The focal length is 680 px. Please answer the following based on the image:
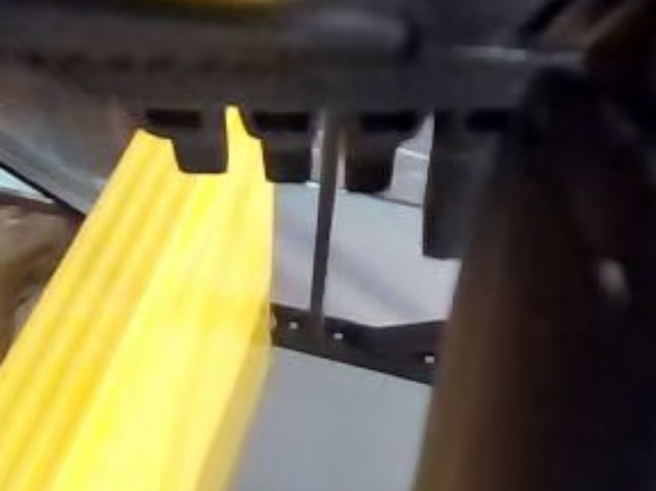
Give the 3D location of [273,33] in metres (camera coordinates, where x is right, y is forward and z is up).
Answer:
(-0.004, 0.055, 0.017)

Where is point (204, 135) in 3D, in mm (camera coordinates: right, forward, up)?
(-21, 116, 18)

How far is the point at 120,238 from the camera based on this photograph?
12.73 inches

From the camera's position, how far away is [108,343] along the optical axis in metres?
0.294

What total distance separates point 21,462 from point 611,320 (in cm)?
26.7

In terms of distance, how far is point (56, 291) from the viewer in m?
0.304

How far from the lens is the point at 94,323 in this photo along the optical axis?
0.980ft

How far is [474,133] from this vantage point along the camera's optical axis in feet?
0.265

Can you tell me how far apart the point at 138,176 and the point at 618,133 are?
1.042ft

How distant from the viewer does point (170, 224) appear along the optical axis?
1.097 ft

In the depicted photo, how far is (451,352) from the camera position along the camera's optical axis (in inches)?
2.77

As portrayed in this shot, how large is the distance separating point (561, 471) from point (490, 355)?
0.011 m

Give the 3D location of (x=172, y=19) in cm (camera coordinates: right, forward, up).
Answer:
(-1.2, 5.4, 1.8)

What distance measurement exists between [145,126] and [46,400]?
0.662ft

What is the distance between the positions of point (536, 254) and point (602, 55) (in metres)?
0.017

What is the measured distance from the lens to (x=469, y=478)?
0.065 metres

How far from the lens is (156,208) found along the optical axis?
13.25 inches
